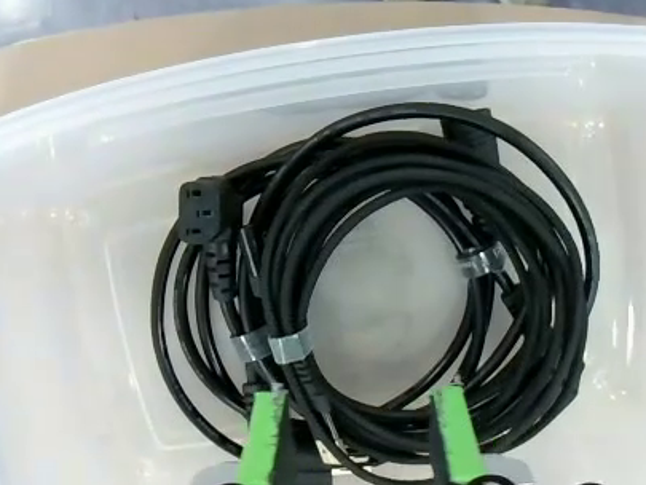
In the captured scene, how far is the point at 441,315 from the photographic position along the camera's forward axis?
0.922 ft

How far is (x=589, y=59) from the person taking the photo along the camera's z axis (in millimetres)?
187

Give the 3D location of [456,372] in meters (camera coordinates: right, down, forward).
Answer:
(0.066, 0.064, 0.275)

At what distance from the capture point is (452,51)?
0.555 ft

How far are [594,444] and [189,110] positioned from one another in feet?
0.821

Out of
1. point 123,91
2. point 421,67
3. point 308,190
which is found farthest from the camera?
point 308,190

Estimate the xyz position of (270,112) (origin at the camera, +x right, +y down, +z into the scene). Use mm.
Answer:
(-24, -57, 250)

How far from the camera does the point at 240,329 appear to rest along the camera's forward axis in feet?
0.803

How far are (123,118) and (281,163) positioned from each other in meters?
0.080

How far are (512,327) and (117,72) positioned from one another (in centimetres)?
22.5

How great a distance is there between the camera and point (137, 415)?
0.278 meters

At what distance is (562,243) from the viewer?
0.704ft

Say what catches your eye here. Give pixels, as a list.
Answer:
- clear plastic bin (335, 47)

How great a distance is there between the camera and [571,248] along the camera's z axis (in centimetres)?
21.4

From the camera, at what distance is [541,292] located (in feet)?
0.751

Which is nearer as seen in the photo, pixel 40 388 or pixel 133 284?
pixel 40 388

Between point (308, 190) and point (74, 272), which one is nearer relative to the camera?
point (308, 190)

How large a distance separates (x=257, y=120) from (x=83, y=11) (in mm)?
1065
